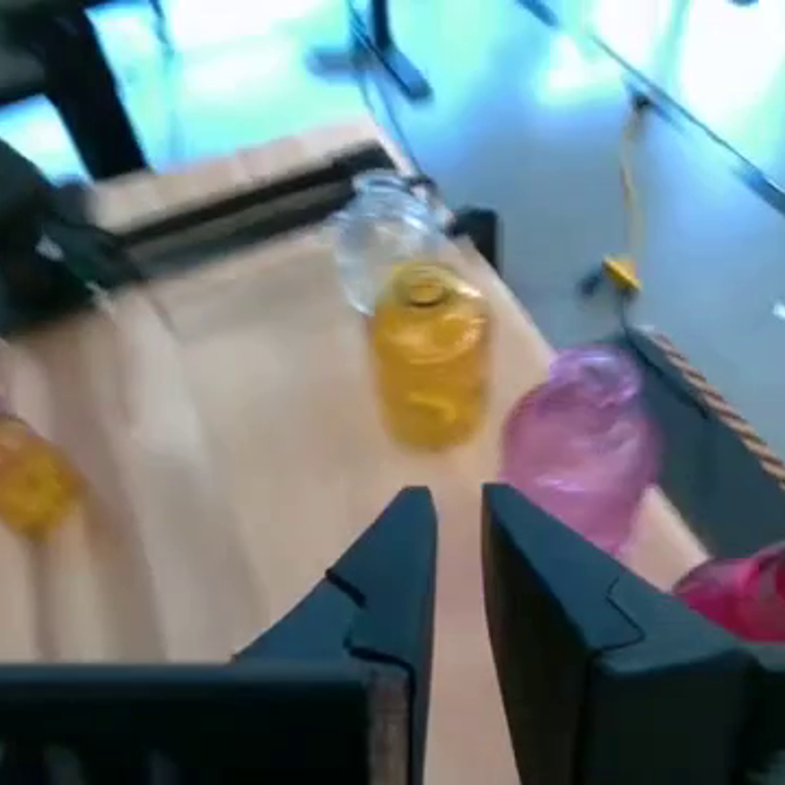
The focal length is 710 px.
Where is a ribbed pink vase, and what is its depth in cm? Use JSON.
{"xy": [581, 443], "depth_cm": 26.1}
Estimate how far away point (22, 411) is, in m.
0.623
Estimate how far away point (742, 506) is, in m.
1.379
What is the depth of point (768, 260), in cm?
181.2
